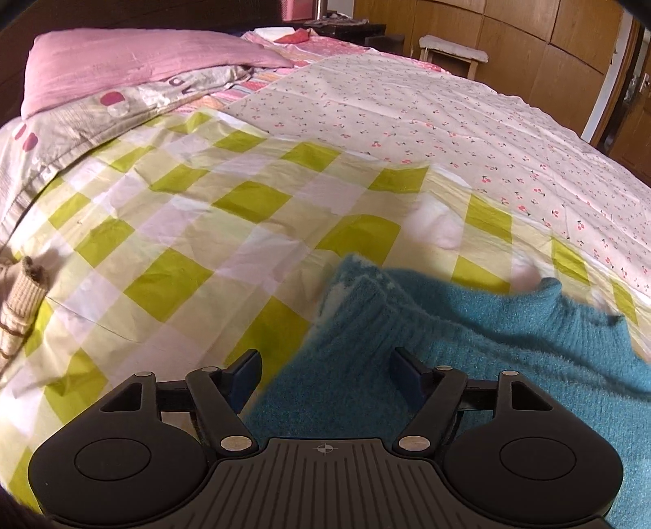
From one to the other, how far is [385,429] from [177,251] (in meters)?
0.200

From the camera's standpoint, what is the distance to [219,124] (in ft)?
1.239

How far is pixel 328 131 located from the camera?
1.284 ft

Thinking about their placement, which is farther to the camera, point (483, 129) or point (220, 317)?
point (483, 129)

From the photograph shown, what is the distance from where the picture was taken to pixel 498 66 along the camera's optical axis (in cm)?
122.8

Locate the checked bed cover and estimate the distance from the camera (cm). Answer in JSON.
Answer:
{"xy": [171, 228], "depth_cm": 24.0}

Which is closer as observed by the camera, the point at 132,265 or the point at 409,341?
the point at 409,341

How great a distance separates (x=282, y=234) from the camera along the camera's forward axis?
23.8 cm

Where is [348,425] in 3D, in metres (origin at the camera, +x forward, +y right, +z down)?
(0.117, 0.009, 0.060)

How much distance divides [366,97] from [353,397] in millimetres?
541

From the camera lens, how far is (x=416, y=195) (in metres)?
0.272

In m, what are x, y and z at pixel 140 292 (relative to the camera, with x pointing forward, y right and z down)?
(0.197, -0.138, 0.007)

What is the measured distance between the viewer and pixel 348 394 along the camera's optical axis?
0.123 m

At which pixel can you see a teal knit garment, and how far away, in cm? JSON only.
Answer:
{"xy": [468, 350], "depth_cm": 14.2}

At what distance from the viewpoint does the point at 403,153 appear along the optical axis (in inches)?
14.14

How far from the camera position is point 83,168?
0.300 meters

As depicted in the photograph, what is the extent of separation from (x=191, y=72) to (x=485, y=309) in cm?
63.0

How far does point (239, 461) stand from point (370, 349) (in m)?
0.091

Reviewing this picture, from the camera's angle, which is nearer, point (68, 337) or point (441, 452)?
point (441, 452)
